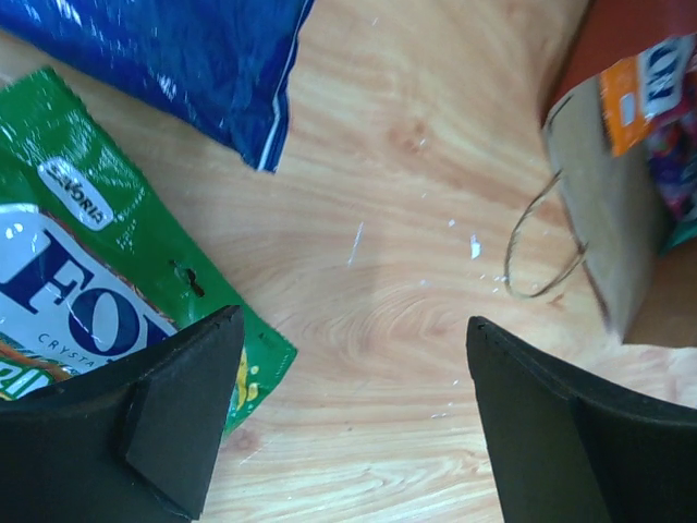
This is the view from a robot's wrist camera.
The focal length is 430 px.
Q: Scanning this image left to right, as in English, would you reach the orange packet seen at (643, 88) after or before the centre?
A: After.
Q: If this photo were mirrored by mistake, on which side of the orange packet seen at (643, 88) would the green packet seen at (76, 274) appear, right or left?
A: Right.
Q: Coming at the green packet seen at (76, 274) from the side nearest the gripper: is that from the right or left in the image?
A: Right.
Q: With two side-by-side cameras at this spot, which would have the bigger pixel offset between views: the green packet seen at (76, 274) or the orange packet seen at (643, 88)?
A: The green packet.
